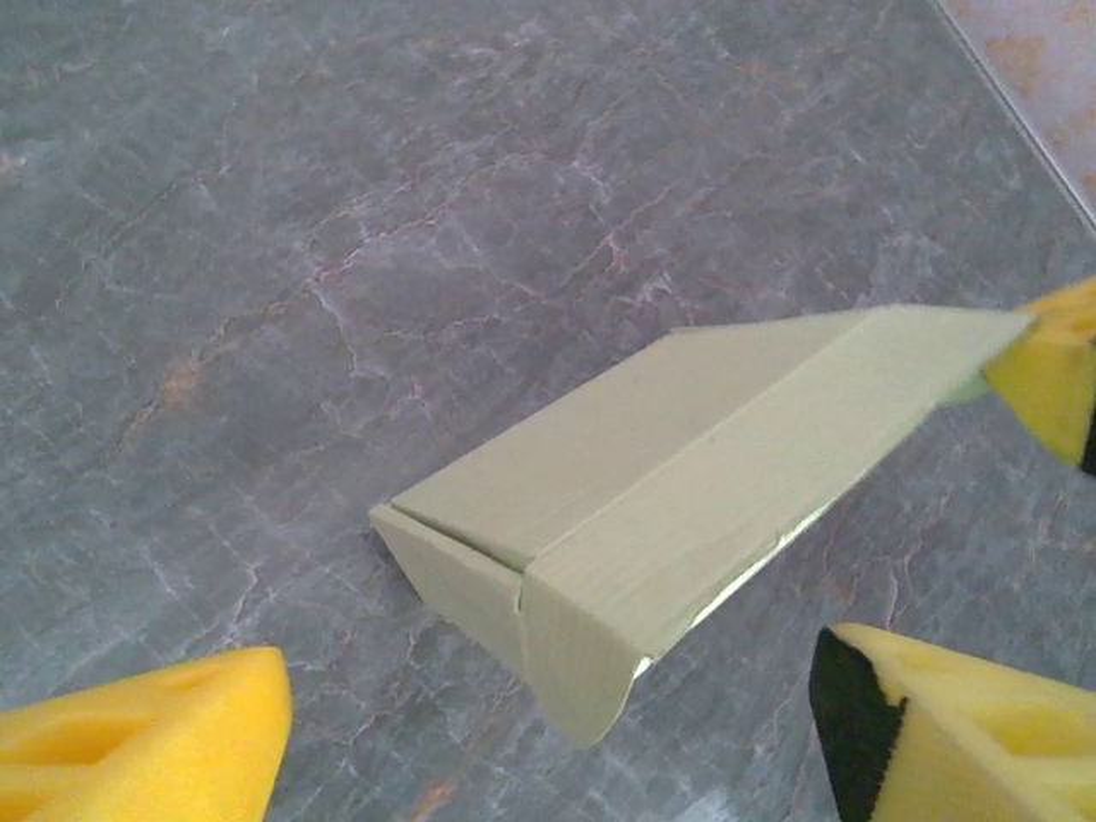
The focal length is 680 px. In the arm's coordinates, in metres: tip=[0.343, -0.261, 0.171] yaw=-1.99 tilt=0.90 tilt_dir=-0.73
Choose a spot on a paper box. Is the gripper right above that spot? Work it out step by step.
Paper box: at (588, 535)
Spot straight below the gripper: (392, 679)
Offset right in the picture ≈ 0.025 m
Offset up in the picture ≈ 0.029 m
Picture right, in the arm's axes = (cos(yaw), sin(yaw)) = (cos(-1.99), sin(-1.99)) = (-0.407, -0.913)
Picture up, in the arm's axes = (-sin(yaw), cos(yaw)) = (0.913, -0.407)
Move = offset right * picture right + offset up * picture up = 0.025 * (-0.407, -0.913) + 0.029 * (0.913, -0.407) = (0.016, -0.035) m
Target = tip + move = (0.343, -0.261) + (0.016, -0.035) = (0.359, -0.296) m
Distance to move = sqrt(0.016^2 + (-0.035)^2) = 0.038 m
Lined up (within 0.02 m)? 0.038 >= 0.02, so no
